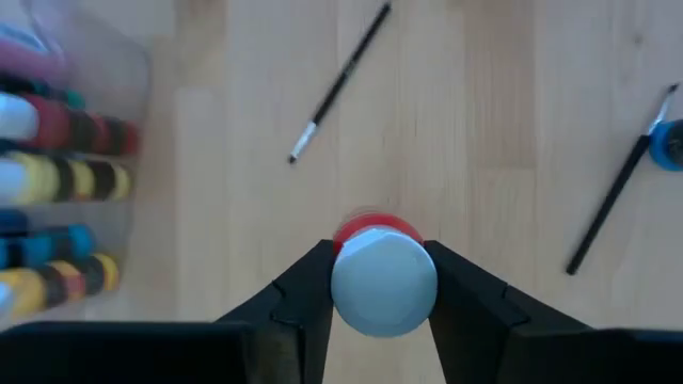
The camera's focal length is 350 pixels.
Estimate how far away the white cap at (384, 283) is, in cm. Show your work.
Physical span ≈ 2.6 cm
Edge pixels: (384, 227), (384, 336)
Apparent span = 336 − 227 = 109 px
Distance = focal length × physical span / apparent span = 350 × 2.6 / 109 = 8.3 cm
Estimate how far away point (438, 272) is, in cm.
8.7
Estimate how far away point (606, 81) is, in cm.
23.3
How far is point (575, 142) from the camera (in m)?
0.237
